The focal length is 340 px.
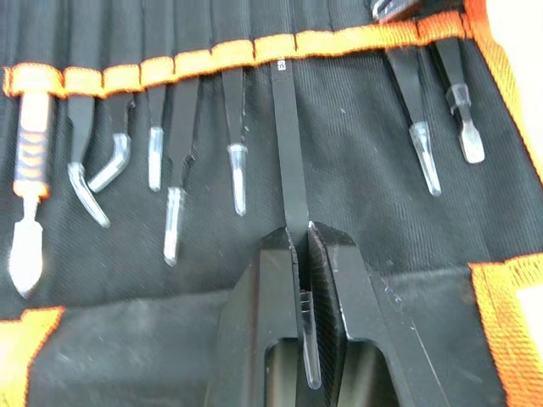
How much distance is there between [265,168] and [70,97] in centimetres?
8.4

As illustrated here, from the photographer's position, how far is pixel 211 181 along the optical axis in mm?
123

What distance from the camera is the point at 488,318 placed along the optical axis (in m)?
0.10

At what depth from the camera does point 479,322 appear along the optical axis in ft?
0.34

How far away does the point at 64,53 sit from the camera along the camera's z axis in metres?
0.14

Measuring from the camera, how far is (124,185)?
0.13 metres

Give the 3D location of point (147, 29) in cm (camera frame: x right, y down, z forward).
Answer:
(-5.3, -7.4, 14.1)

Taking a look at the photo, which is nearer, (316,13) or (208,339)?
(208,339)

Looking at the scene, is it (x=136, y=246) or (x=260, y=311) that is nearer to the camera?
(x=260, y=311)

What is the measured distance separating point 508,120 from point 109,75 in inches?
6.07

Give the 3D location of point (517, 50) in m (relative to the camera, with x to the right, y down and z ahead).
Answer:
(0.096, -0.059, 0.127)

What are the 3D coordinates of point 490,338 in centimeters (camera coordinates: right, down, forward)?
(6.8, 4.2, 10.1)

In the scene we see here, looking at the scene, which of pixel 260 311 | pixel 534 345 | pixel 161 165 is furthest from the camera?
pixel 161 165

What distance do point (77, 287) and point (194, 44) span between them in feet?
0.34

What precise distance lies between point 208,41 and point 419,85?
0.279ft

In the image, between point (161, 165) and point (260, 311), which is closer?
point (260, 311)

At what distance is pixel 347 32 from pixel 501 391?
13.4 cm

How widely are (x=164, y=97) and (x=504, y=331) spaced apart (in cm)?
14.3

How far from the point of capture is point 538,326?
0.10 meters

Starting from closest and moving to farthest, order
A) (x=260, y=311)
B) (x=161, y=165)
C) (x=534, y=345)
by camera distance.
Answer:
(x=260, y=311)
(x=534, y=345)
(x=161, y=165)

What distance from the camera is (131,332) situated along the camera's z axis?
108 mm

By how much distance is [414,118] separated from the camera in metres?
0.12

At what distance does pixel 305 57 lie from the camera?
0.13 meters
